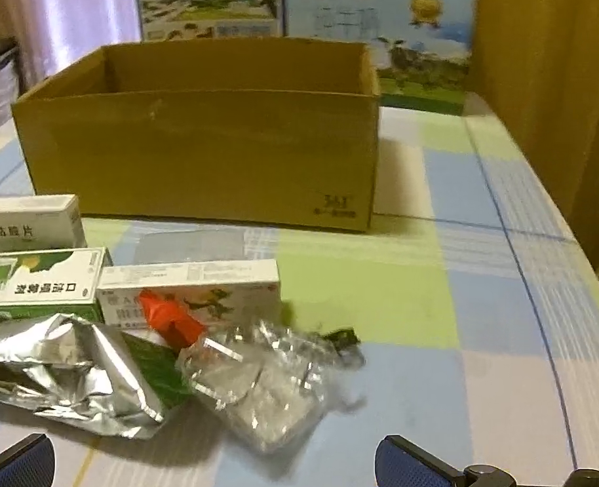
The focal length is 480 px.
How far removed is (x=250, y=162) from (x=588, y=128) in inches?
30.89

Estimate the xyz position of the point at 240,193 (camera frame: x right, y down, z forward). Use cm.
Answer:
(-5.2, -4.5, 44.1)

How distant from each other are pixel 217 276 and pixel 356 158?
162 mm

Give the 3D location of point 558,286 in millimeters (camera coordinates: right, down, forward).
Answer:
(239, 29, 407)

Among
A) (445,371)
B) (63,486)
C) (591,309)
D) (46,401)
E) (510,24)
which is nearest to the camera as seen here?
(63,486)

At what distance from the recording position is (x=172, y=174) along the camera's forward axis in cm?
43.4

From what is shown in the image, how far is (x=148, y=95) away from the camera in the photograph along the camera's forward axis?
389 mm

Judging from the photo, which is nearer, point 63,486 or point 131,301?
point 63,486

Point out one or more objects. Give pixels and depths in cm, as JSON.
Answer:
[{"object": "silver foil pouch", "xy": [59, 376], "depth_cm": 25.2}, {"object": "white medicine box", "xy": [17, 223], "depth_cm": 35.1}, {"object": "long white box", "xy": [189, 291], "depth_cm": 32.7}, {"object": "open cardboard box", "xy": [204, 156], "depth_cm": 42.1}, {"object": "green-and-white box", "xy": [33, 286], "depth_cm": 32.5}, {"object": "red packet", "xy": [171, 320], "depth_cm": 28.2}]

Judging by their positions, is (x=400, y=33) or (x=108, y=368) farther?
(x=400, y=33)

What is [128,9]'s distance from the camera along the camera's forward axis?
1.528 m

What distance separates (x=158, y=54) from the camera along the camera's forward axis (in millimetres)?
573

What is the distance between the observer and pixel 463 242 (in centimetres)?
45.2

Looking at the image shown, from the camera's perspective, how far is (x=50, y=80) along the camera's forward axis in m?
0.460

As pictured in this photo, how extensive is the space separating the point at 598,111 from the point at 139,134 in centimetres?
87.1

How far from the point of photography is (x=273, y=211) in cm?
44.9

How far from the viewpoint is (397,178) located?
0.546 meters

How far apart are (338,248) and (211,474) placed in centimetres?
23.8
